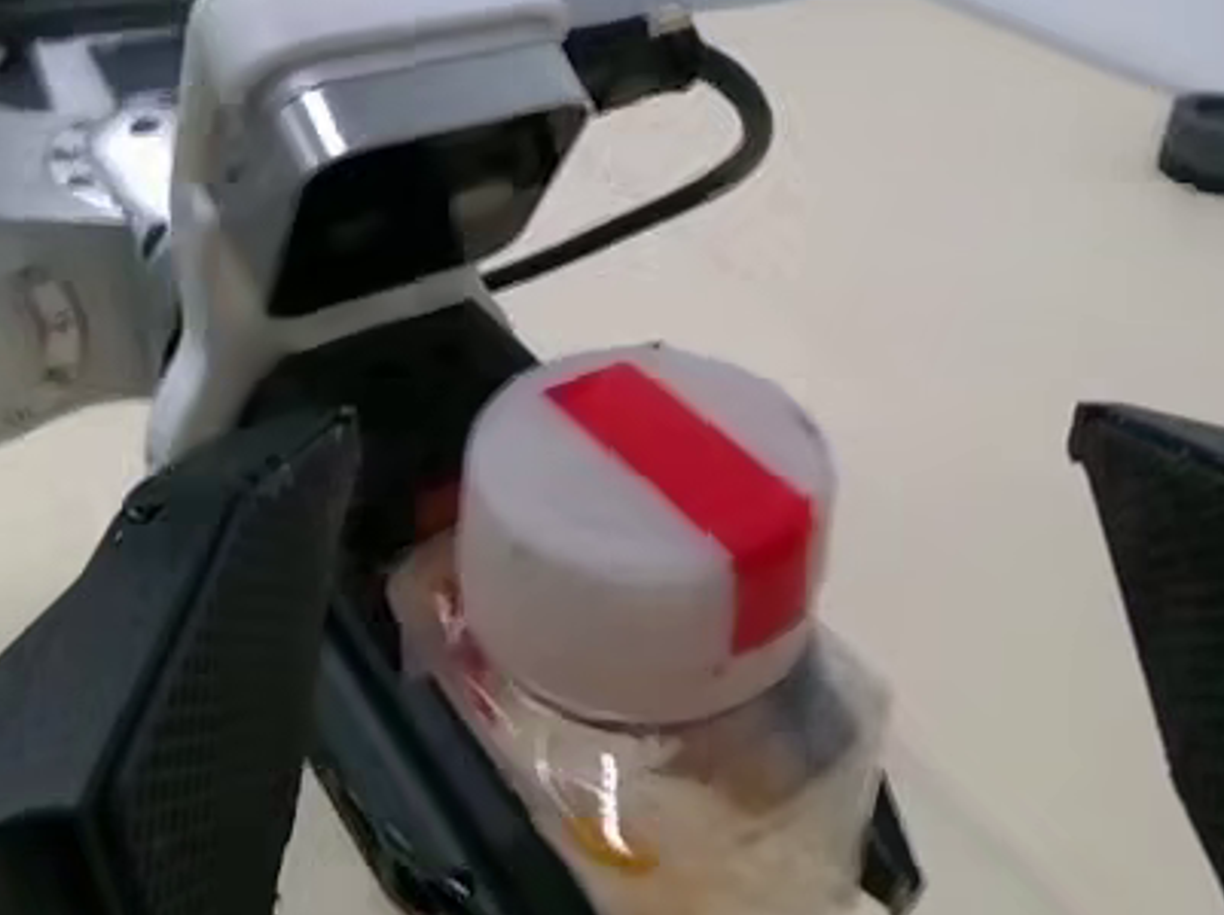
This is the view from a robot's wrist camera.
would the white cap seen at [648, 489] be more than 5.9 centimetres across no
